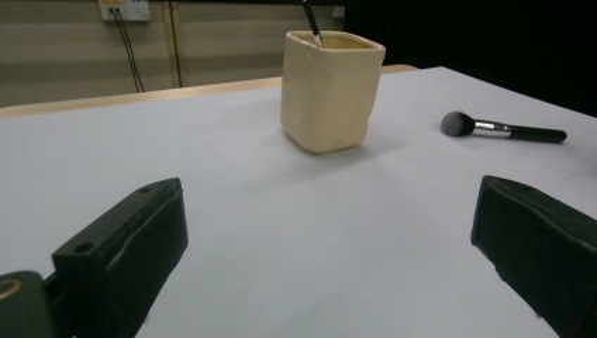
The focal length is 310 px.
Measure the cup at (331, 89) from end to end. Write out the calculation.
Physical size ≈ 13.5 cm
Endpoints: (327, 151), (336, 31)
Size in the image = √((336 − 327)² + (151 − 31)²) = 120 px
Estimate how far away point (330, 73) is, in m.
0.27
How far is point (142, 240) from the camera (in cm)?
6.6
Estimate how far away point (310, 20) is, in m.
0.24
